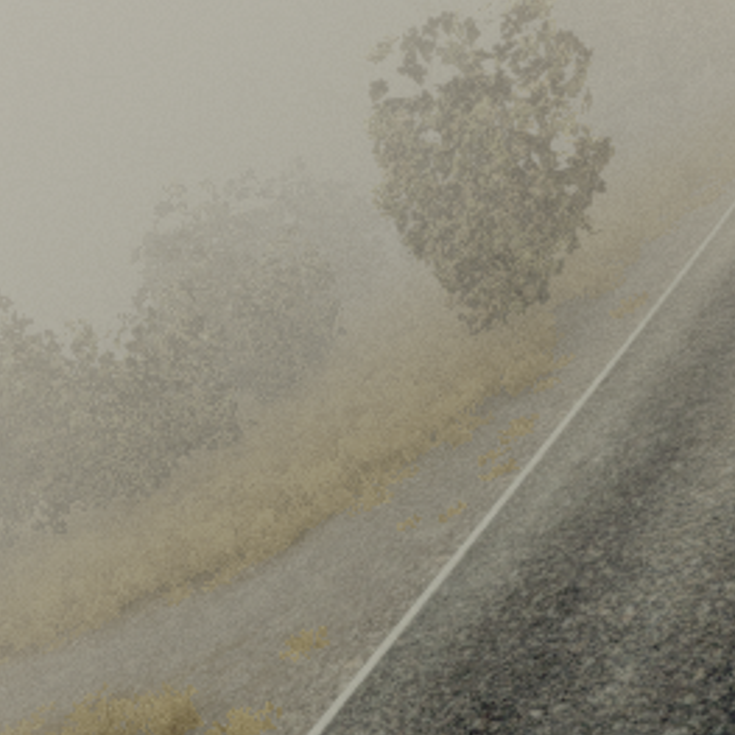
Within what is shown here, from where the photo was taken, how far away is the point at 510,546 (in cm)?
902

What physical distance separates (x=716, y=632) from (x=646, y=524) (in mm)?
2092

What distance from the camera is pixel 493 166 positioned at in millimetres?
17898

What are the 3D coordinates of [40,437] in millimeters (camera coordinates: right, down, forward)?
(-8262, 1797, 21805)

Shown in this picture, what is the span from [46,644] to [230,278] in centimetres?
1647

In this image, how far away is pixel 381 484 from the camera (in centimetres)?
1390

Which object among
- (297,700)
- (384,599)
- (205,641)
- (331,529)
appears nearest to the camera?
(297,700)

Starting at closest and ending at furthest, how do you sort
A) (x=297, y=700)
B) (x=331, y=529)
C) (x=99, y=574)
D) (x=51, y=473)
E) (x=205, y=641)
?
1. (x=297, y=700)
2. (x=205, y=641)
3. (x=331, y=529)
4. (x=99, y=574)
5. (x=51, y=473)

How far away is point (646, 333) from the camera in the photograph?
47.7 feet

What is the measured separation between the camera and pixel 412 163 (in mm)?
17547

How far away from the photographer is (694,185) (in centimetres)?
2745

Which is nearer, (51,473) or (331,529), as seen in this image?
(331,529)

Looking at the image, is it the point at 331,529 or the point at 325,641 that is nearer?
the point at 325,641

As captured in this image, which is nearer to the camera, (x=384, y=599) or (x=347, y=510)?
(x=384, y=599)

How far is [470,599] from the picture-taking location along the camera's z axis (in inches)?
324

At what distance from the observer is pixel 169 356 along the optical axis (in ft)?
70.5

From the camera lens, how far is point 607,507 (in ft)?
28.8

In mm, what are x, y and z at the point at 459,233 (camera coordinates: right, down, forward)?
(1498, -2144, 17025)

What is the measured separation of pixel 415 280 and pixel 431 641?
32.4 meters

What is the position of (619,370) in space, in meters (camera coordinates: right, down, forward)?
(3.43, 0.20, 13.37)

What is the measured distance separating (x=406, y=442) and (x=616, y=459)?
5354mm

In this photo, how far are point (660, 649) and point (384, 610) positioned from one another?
12.5 ft
